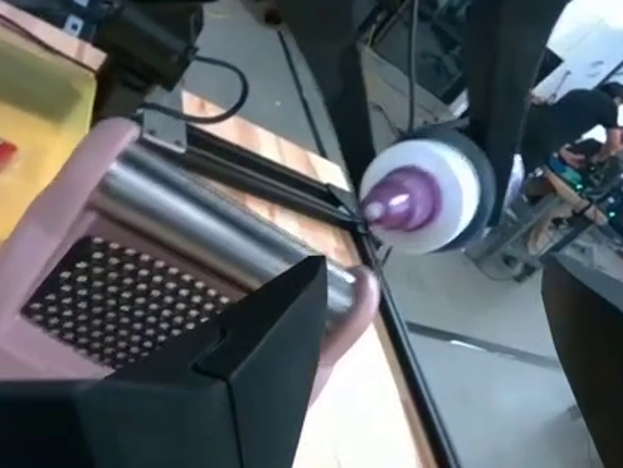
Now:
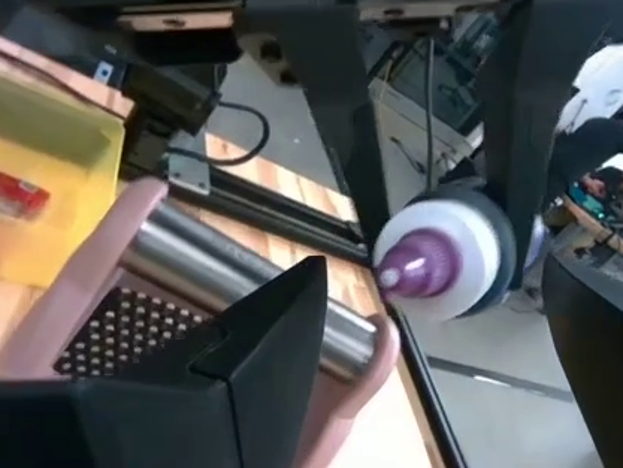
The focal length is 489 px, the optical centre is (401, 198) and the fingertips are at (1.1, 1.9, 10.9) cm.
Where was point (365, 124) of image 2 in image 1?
[352, 67]
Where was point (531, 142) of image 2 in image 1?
[512, 81]
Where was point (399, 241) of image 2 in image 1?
[384, 177]
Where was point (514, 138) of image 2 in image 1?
[497, 76]
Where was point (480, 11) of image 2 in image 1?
out of view
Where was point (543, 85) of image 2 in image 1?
[525, 28]
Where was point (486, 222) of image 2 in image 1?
[467, 161]
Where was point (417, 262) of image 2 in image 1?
[400, 198]
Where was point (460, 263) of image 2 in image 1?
[442, 200]
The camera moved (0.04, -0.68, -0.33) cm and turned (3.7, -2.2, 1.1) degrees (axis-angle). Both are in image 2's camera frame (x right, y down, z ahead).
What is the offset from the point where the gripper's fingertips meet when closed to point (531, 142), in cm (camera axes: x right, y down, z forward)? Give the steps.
In image 1: (512, 81)
Lens distortion: small
With the camera's turn undone = (512, 81) rotated by (-3.7, 2.2, -1.1) degrees = (528, 111)
Shift in y = 111 - 142 = -31 px
Pixels from centre = 111 - 198 = -87 px
Depth = (focal length · move down - pixels from centre · move ahead) / shift = (489 · (-0.68) - (-87) · (-0.33)) / (-31) = (-332.52 - 28.71) / (-31) = -361.23 / (-31) = 11.7 cm
Right of the camera = (x - centre x) · depth / focal length = (531 - 401) · 11.7 / 489 = 3.1 cm
Down from the camera = (y - centre y) · depth / focal length = (142 - 198) · 11.7 / 489 = -1.3 cm
Offset = (right, down, depth) - fingertips = (3.1, -1.3, 11.7) - (1.1, 1.9, 10.9) = (2.0, -3.2, 0.8) cm
Between the fingers? no
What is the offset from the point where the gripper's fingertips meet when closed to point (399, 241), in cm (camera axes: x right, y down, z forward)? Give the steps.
In image 1: (384, 177)
Lens distortion: small
With the camera's turn undone = (384, 177) rotated by (-3.7, 2.2, -1.1) degrees = (403, 209)
Shift in y = 209 - 241 = -32 px
Pixels from centre = 209 - 198 = 11 px
Depth = (focal length · move down - pixels from centre · move ahead) / shift = (489 · (-0.68) - 11 · (-0.33)) / (-32) = (-332.52 - (-3.63)) / (-32) = -328.89 / (-32) = 10.3 cm
Right of the camera = (x - centre x) · depth / focal length = (399 - 401) · 10.3 / 489 = 0.0 cm
Down from the camera = (y - centre y) · depth / focal length = (241 - 198) · 10.3 / 489 = 0.9 cm
Offset = (right, down, depth) - fingertips = (0.0, 0.9, 10.3) - (1.1, 1.9, 10.9) = (-1.1, -1.0, -0.6) cm
Between the fingers? maybe
